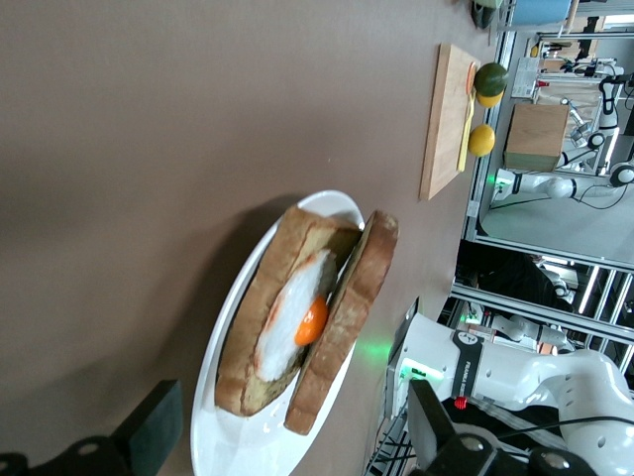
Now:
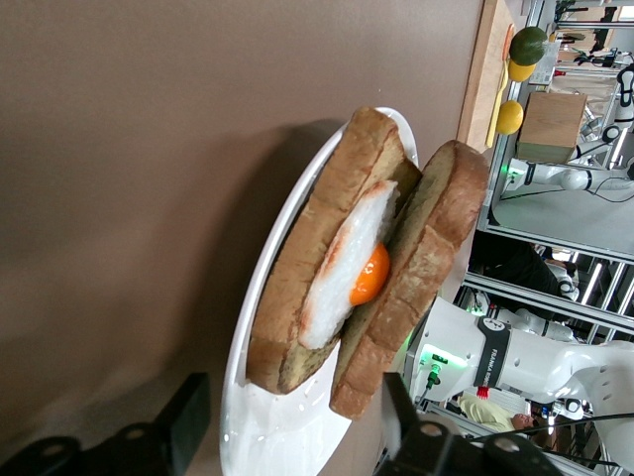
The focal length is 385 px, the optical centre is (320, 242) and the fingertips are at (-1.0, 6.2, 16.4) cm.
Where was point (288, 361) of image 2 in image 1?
[248, 391]
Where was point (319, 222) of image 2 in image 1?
[264, 290]
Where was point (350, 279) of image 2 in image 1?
[291, 328]
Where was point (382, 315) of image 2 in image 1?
[319, 355]
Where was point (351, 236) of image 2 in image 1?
[286, 301]
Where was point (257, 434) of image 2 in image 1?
[227, 450]
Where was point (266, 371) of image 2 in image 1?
[231, 400]
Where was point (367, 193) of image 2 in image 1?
[299, 267]
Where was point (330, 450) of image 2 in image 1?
[296, 460]
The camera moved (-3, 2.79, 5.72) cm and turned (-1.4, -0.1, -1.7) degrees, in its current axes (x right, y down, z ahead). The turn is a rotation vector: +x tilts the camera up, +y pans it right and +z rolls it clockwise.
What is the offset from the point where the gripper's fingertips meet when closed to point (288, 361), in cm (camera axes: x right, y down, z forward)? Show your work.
Match in image 1: (248, 391)
Lens distortion: small
Corrected for the turn = (248, 391) rotated by (1.4, 0.1, 1.7) degrees = (245, 378)
Parallax in x = 245 - 288 = -43 px
Pixels from centre = 245 - 320 = -75 px
Depth = (focal length * move right - pixels from centre * move ahead) / parallax = (385 * (-3) - (-75) * 5.72) / (-43) = (-1155 - (-429)) / (-43) = -726 / (-43) = 16.9 cm
Right of the camera = (x - centre x) * depth / focal length = (288 - 320) * 16.9 / 385 = -1.4 cm
Down from the camera = (y - centre y) * depth / focal length = (361 - 242) * 16.9 / 385 = 5.2 cm
Offset = (right, down, depth) - fingertips = (-1.4, 5.2, 16.9) - (-1.0, 6.2, 16.4) = (-0.4, -1.0, 0.5) cm
Between the fingers? maybe
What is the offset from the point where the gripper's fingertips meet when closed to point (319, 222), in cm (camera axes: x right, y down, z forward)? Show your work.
Match in image 1: (264, 290)
Lens distortion: small
Corrected for the turn = (264, 290) rotated by (1.4, 0.1, 1.7) degrees = (264, 279)
Parallax in y = 279 - 222 = 57 px
Pixels from centre = 279 - 242 = 37 px
Depth = (focal length * move down - pixels from centre * move ahead) / parallax = (385 * 2.79 - 37 * 5.72) / 57 = (1074.15 - 211.64) / 57 = 862.51 / 57 = 15.1 cm
Right of the camera = (x - centre x) * depth / focal length = (319 - 320) * 15.1 / 385 = 0.0 cm
Down from the camera = (y - centre y) * depth / focal length = (222 - 242) * 15.1 / 385 = -0.8 cm
Offset = (right, down, depth) - fingertips = (0.0, -0.8, 15.1) - (-1.0, 6.2, 16.4) = (1.0, -7.0, -1.3) cm
Between the fingers? no
